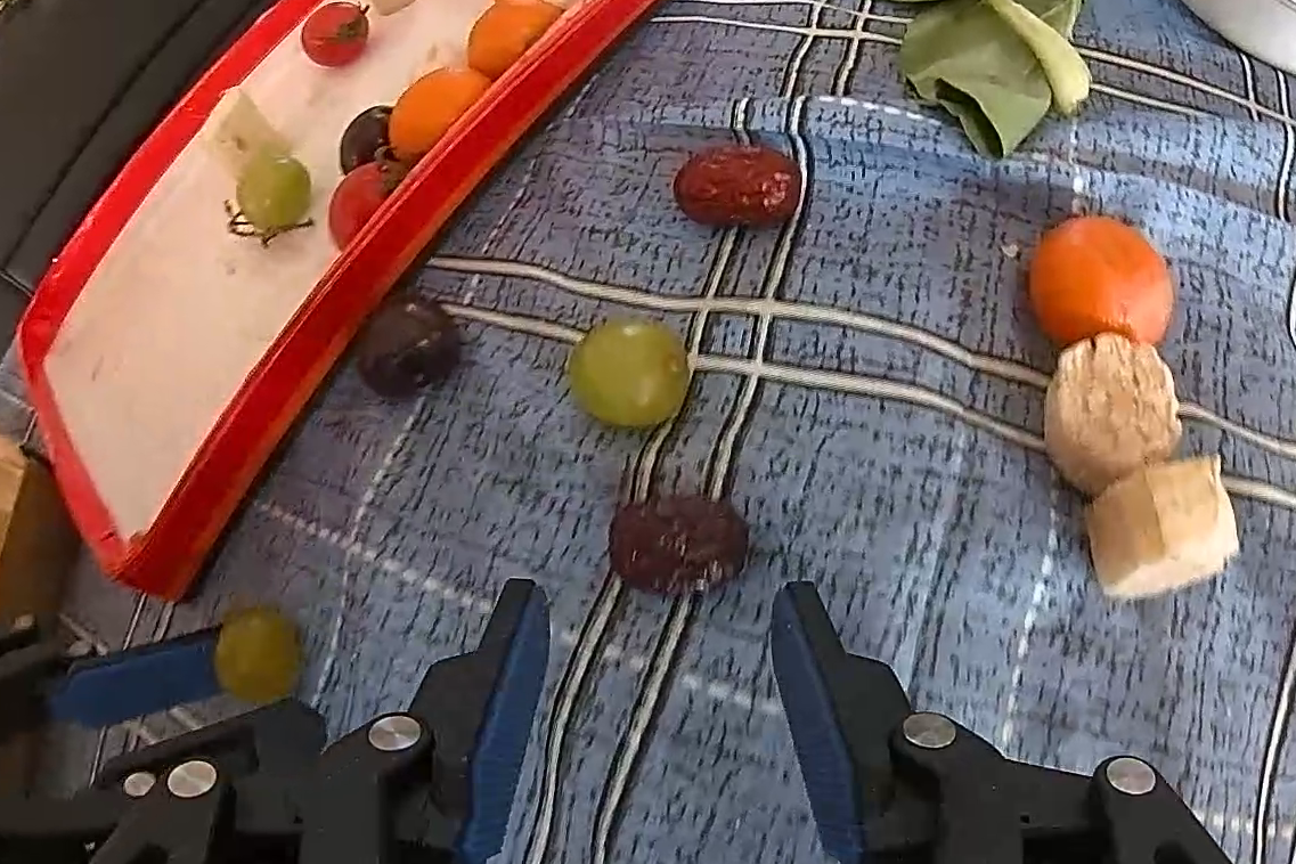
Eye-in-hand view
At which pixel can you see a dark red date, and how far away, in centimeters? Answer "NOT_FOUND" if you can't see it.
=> (678, 544), 13.4 cm
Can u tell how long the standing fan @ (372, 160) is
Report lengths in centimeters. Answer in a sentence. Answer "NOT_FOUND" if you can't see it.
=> NOT_FOUND
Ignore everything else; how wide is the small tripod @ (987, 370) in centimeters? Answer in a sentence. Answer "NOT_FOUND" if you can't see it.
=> NOT_FOUND
